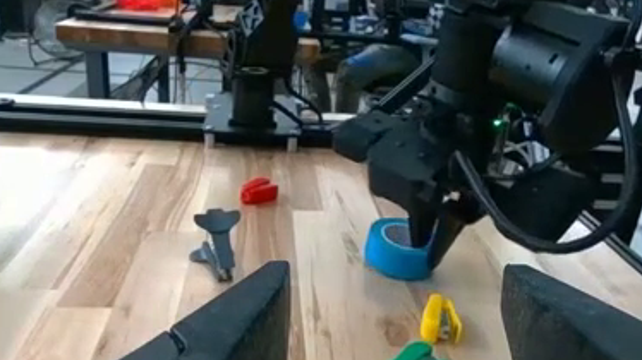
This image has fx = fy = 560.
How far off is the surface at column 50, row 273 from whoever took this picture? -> Around 429 mm.
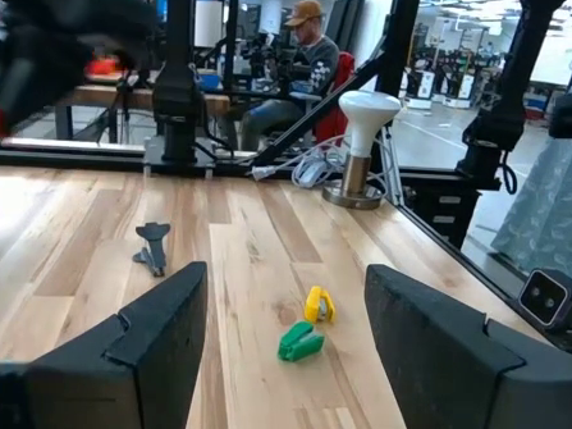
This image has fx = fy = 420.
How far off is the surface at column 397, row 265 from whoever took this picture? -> Around 505 mm.
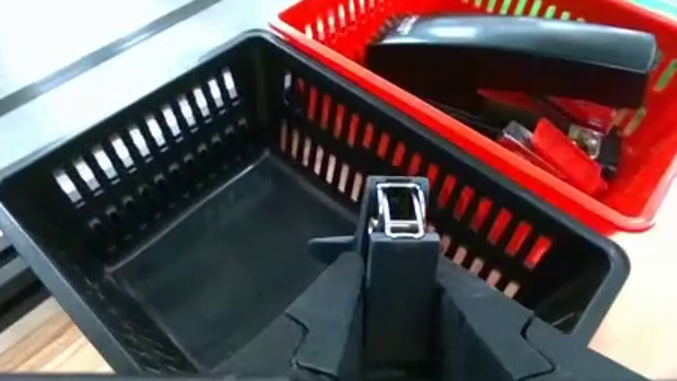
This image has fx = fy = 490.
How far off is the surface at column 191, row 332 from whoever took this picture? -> Around 172 mm.
